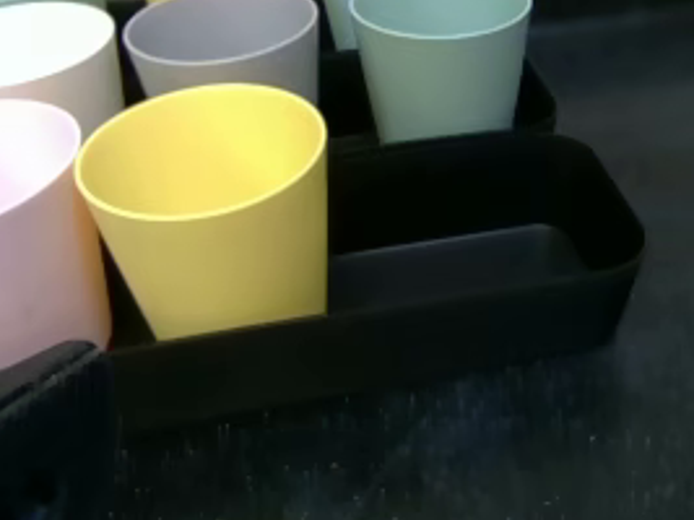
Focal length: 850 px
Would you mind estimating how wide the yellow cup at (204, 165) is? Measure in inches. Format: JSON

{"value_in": 2.4}

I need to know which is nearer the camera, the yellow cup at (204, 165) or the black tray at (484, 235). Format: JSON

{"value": "yellow cup"}

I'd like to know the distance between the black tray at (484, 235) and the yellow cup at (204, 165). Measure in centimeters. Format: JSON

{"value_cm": 11.9}

